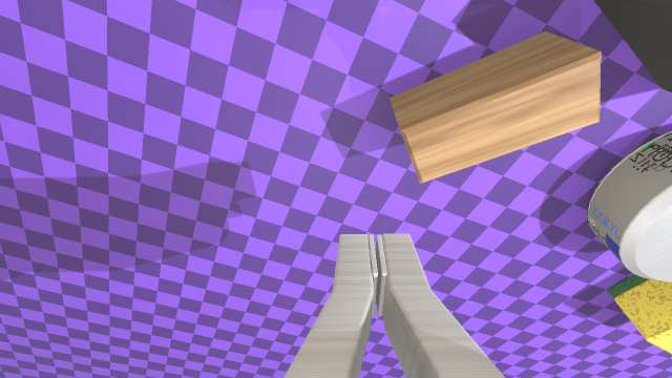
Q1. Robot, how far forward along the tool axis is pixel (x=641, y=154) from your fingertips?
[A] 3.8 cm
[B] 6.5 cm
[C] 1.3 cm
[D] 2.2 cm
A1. [B]

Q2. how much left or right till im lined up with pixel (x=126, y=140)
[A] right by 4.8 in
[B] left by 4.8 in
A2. [B]

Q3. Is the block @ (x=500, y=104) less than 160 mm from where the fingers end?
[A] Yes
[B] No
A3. [A]

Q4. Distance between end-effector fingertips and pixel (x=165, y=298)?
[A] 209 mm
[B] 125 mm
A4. [A]

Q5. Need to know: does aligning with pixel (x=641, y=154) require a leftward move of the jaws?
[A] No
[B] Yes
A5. [A]

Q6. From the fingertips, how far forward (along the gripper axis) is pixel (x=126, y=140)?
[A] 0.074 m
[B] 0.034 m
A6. [A]

